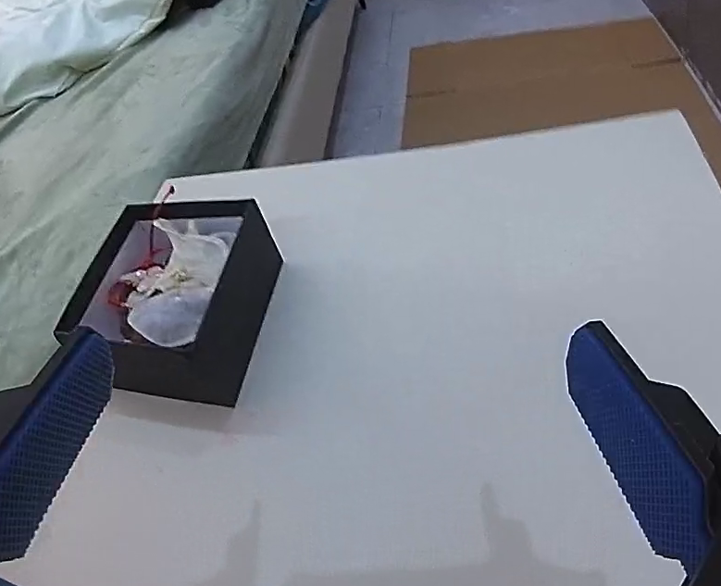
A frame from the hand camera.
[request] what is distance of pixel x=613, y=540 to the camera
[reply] 226 millimetres
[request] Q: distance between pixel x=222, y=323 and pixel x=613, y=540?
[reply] 231 millimetres
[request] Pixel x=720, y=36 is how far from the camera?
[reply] 887 millimetres
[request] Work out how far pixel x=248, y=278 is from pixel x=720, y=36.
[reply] 1071 millimetres
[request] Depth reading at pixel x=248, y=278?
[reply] 343 millimetres
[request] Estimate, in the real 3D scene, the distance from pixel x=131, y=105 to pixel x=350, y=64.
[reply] 969 millimetres
